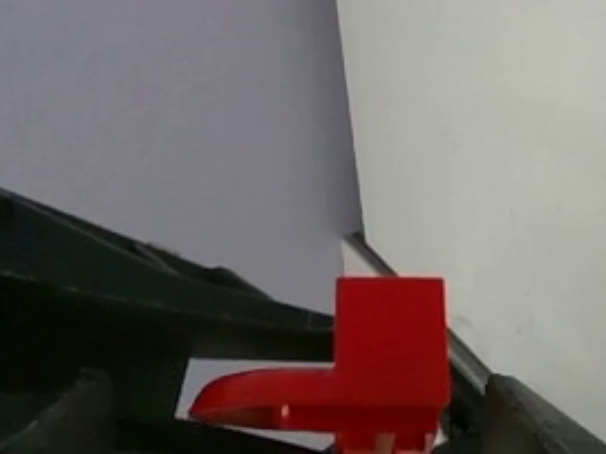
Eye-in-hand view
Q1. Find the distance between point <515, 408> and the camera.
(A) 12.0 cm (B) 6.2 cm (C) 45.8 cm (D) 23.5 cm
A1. (A) 12.0 cm

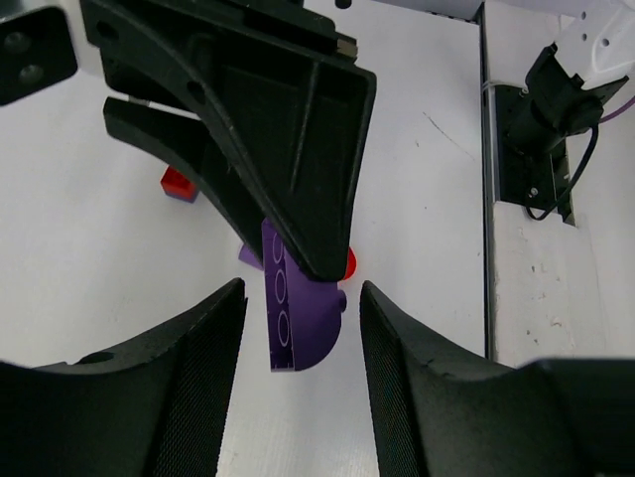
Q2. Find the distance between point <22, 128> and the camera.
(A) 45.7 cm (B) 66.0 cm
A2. (A) 45.7 cm

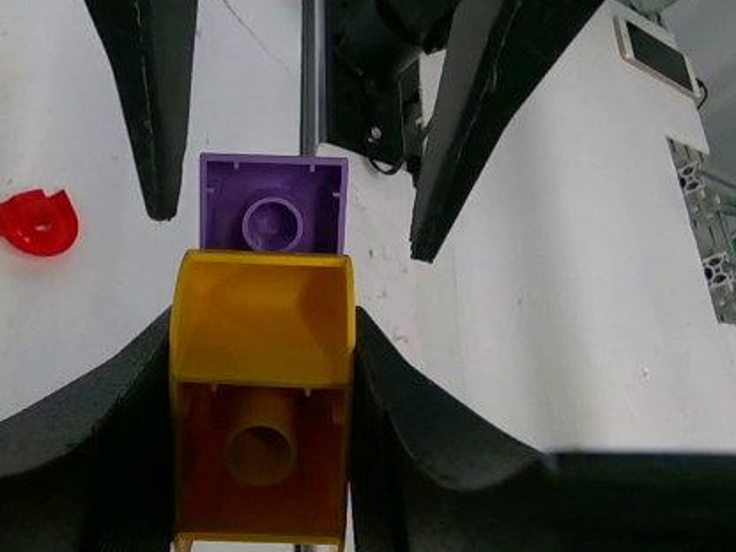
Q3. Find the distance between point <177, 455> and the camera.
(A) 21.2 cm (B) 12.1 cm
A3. (B) 12.1 cm

